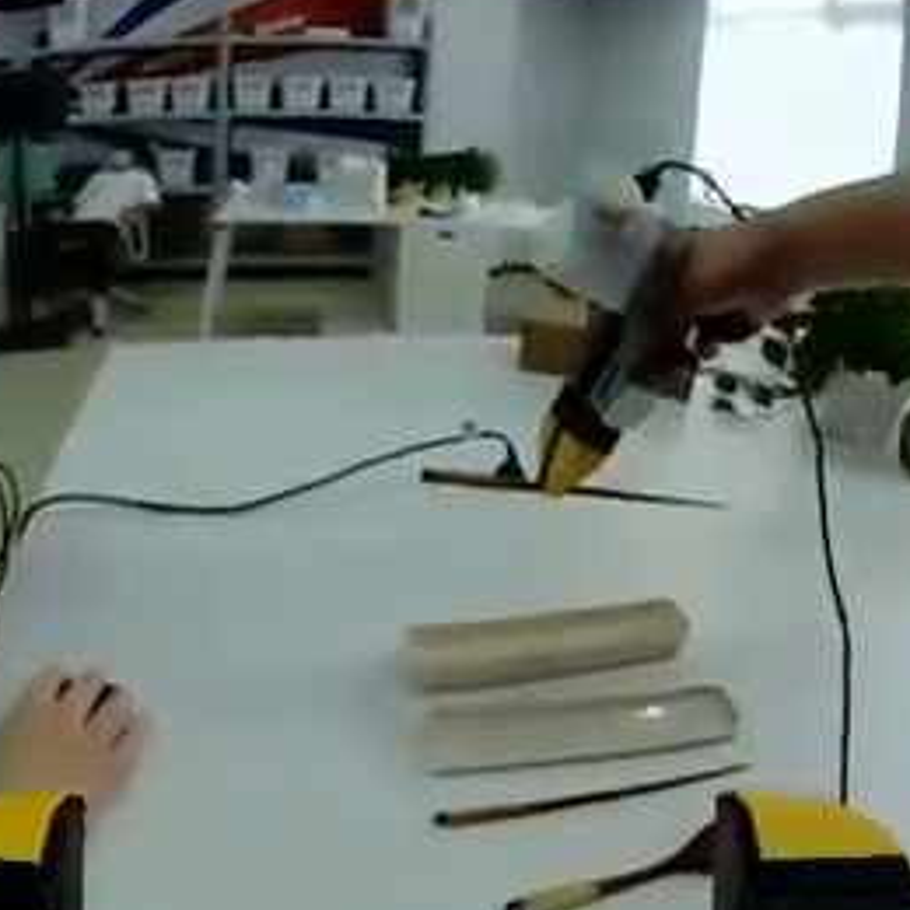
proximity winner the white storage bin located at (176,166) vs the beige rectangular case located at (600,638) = The beige rectangular case
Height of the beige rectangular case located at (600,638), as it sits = 2.4 centimetres
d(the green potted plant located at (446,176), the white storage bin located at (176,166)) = 274.1 centimetres
